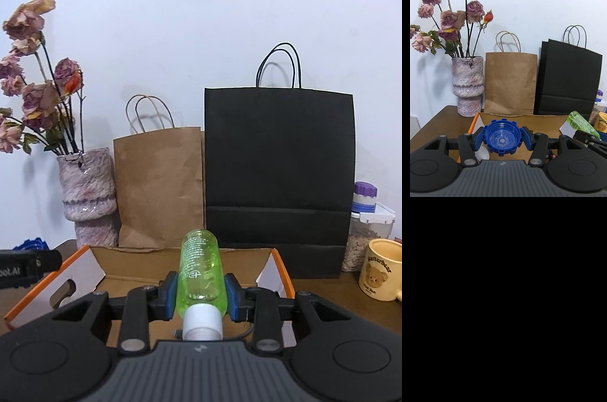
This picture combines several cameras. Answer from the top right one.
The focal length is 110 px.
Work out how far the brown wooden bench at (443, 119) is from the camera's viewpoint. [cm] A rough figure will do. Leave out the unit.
41
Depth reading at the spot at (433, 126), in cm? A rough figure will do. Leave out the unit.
35
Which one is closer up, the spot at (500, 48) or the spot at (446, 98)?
spot at (500, 48)
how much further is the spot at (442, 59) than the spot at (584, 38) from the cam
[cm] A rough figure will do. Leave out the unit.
8
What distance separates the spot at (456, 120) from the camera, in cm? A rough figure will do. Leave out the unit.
42
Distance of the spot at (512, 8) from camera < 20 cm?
nope
